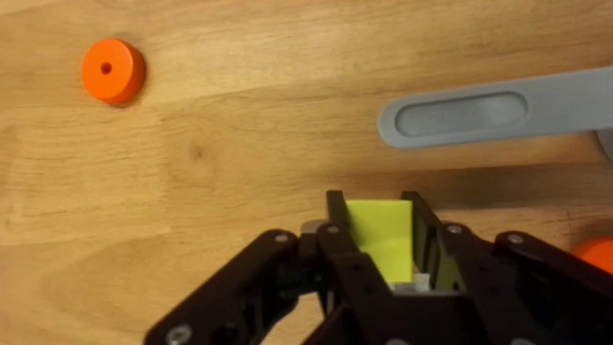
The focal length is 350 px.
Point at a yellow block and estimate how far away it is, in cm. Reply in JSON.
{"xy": [381, 230], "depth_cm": 15.0}
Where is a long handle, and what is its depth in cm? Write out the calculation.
Location: (459, 112)
Edges: (493, 82), (500, 138)
Span in the image = sqrt((500 - 493)^2 + (138 - 82)^2) = 56 px
Real span ≈ 1.8 cm
Depth = focal length * real span / span in the image = 350 * 1.8 / 56 = 11.2 cm
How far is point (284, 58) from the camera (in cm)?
19.1
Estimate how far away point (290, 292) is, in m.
0.12
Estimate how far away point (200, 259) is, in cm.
19.8
